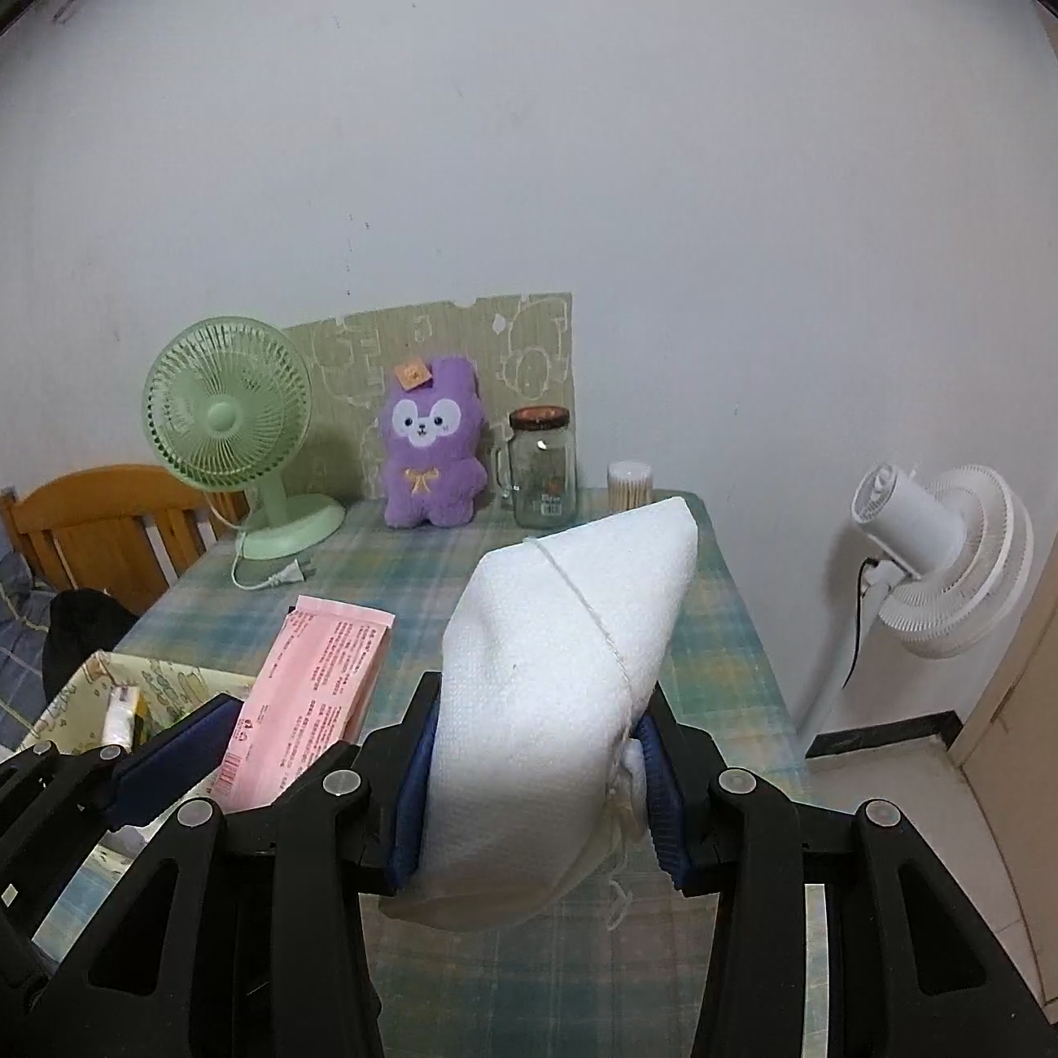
> Hey, how wide's the purple plush toy seen at <430, 424>? Roughly is fine.
The purple plush toy seen at <430, 424>: about 119 mm.
> If I'm looking through this camera, how far away is the purple plush toy seen at <430, 424>? Roughly is fine.
Roughly 598 mm from the viewpoint.
> Could you work out the distance between the purple plush toy seen at <430, 424> and the green desk fan seen at <227, 391>? Roughly is fine.
Roughly 255 mm in a straight line.
> If you measured from the camera, would the white fan seen at <955, 538> or the white towel seen at <557, 633> be closer?
That would be the white towel.
